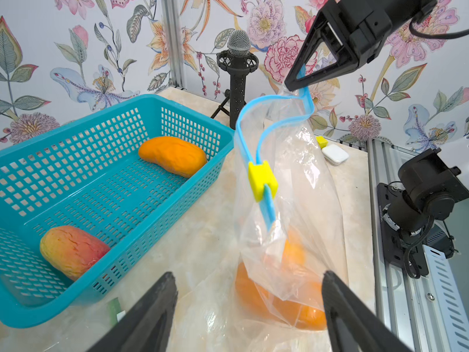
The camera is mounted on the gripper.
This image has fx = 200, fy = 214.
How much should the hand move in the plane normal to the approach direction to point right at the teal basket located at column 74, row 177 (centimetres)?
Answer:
left: 32.4 centimetres / down: 8.6 centimetres
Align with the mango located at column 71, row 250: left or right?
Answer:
left
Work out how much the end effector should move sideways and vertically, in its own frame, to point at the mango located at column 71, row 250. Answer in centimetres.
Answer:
left: 22.6 centimetres / down: 10.9 centimetres
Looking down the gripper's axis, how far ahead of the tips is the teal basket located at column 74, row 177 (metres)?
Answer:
0.257 metres
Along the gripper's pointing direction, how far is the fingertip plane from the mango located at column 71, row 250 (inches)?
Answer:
4.7 inches
